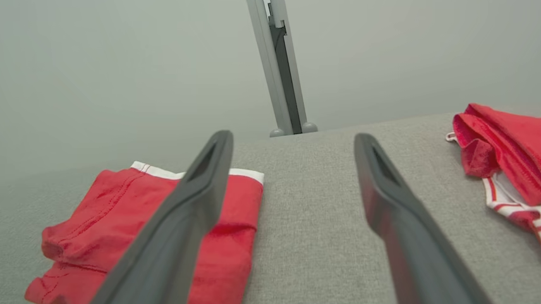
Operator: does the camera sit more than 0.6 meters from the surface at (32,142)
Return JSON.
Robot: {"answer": true}
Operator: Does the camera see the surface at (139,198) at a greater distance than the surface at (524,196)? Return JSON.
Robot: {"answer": true}
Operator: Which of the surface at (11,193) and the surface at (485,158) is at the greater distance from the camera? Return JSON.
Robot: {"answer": "surface at (11,193)"}
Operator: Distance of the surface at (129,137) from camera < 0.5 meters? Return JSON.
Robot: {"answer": false}
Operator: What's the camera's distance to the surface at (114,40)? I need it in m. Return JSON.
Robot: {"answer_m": 0.783}
